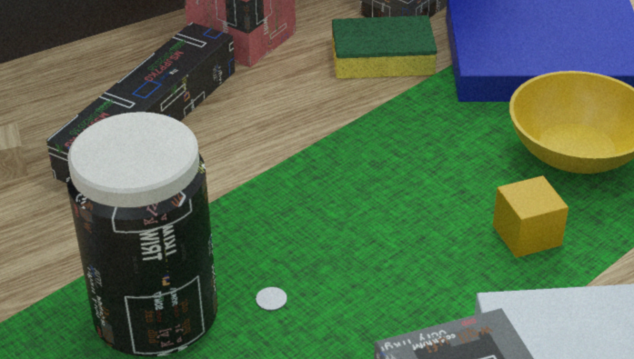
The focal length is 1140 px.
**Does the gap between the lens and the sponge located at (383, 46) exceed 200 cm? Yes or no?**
No

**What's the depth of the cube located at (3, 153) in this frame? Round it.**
About 90 cm

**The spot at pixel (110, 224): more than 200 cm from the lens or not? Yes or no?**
No

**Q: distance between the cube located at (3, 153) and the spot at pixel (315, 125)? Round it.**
About 25 cm

